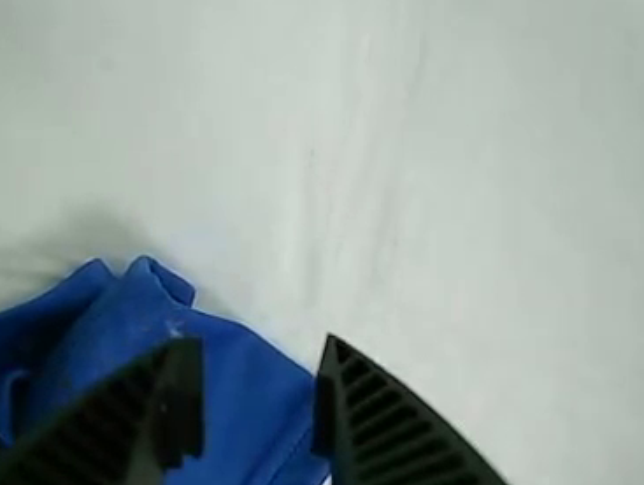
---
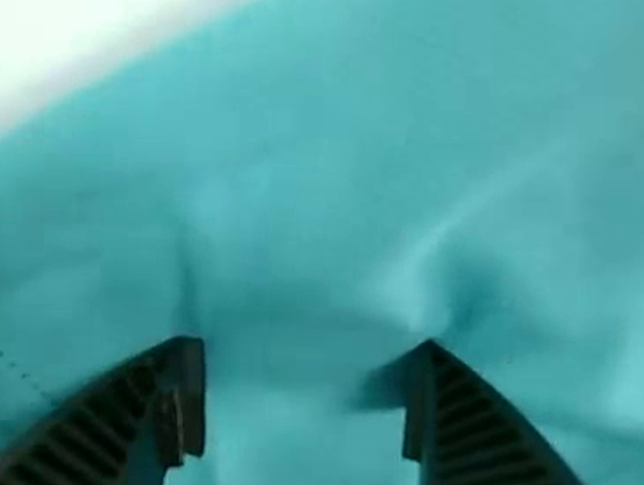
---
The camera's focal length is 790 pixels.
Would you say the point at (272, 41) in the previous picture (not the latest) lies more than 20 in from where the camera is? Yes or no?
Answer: No
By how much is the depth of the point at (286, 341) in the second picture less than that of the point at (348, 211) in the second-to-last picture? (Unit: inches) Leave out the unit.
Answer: 4.7
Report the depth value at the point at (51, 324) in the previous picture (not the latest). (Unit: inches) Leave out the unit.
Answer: 8.6
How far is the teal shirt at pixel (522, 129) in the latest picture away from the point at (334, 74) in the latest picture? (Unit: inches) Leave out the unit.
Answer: 1.0
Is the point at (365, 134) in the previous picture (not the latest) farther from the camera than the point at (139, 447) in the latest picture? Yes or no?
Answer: Yes
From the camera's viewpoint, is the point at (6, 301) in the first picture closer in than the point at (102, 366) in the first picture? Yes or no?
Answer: No
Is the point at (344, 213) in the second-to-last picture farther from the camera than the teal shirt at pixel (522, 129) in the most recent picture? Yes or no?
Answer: Yes
